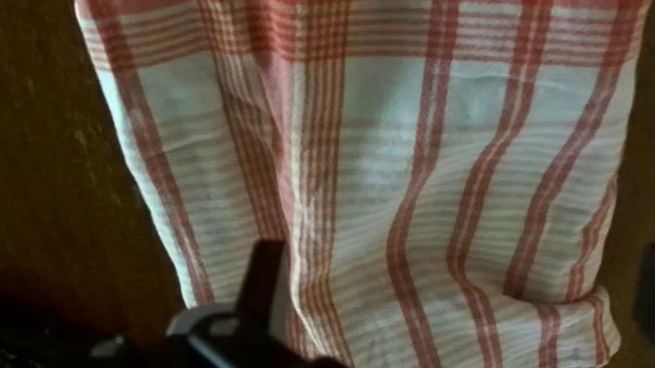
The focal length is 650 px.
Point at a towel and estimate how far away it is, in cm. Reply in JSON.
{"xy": [363, 30], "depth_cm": 21.5}
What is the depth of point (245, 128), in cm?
26.3
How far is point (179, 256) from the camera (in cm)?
29.2
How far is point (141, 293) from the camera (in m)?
0.416
